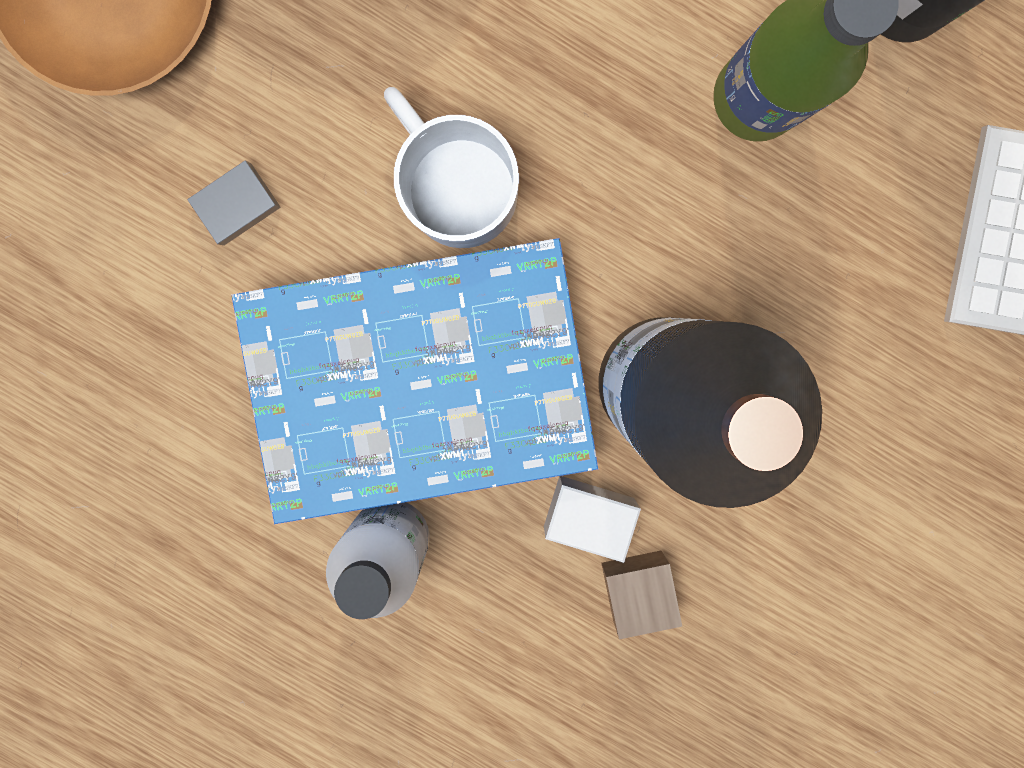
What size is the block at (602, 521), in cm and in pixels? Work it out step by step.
Real size ≈ 5.5 cm
Edges: (550, 506), (633, 531)
Size in the image = √((633 − 550)² + (531 − 506)²) = 87 px
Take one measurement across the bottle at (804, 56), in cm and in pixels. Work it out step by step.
Real size ≈ 5.7 cm
Edges: (765, 21), (844, 93)
Size in the image = √((844 − 765)² + (93 − 21)²) = 107 px
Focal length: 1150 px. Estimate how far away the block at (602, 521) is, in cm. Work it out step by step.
Depth = focal length × real size ÷ size in the image = 1150 × 5.5 ÷ 87 = 72.7 cm
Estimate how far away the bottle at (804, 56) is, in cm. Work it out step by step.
Depth = focal length × real size ÷ size in the image = 1150 × 5.7 ÷ 107 = 61.3 cm
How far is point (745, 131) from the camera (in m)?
0.74
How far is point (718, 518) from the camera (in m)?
0.78
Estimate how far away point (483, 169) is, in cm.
76.0
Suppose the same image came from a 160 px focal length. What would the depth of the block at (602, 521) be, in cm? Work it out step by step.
Depth = focal length × real size ÷ size in the image = 160 × 5.5 ÷ 87 = 10.1 cm
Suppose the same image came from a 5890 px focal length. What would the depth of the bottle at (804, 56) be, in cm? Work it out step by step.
Depth = focal length × real size ÷ size in the image = 5890 × 5.7 ÷ 107 = 313.8 cm
